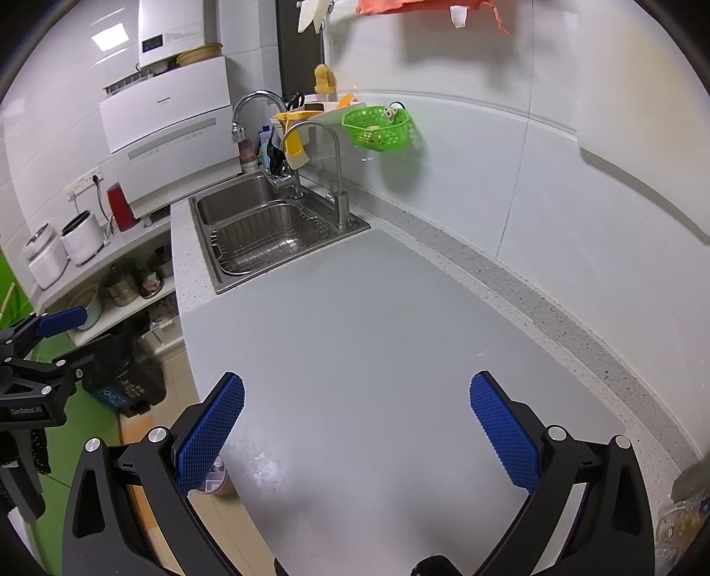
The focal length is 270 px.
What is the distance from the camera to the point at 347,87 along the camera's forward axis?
544mm

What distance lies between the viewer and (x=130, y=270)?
1.110 metres

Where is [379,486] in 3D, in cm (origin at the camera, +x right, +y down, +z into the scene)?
(2.5, 21.8, 26.9)

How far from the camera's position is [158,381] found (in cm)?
115.0

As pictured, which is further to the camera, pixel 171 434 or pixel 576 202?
pixel 576 202

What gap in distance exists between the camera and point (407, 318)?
0.453 meters

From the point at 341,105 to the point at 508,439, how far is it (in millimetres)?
706

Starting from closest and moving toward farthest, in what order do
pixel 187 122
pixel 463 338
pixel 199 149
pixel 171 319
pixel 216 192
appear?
pixel 463 338
pixel 187 122
pixel 199 149
pixel 216 192
pixel 171 319

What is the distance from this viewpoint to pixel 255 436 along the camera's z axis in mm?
313

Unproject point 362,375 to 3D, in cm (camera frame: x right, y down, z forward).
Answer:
(0.6, 10.5, 38.0)

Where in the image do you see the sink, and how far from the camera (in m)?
(271, 235), 0.858 m

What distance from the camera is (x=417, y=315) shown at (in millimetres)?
456

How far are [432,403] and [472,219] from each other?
33.9cm

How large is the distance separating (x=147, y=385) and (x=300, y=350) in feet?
4.067

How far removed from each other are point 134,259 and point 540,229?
1754mm

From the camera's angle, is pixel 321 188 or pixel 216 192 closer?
pixel 321 188

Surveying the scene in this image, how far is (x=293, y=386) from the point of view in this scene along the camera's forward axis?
0.370 meters

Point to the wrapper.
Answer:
[679, 525]

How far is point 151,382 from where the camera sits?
1.064 metres
